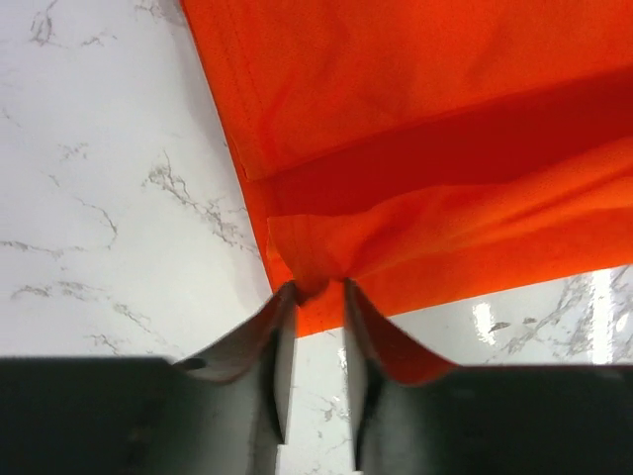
Query: What distance is the point at <54, 181> from the camera at, in cm? Round it. Answer in a sentence.
Result: The camera is 18 centimetres from the point at <54, 181>.
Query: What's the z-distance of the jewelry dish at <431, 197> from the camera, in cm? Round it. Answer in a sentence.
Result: I can't see the jewelry dish here.
Query: Do you see an orange t-shirt anywhere? Write 1 for yes and 0 for no.
Result: 1
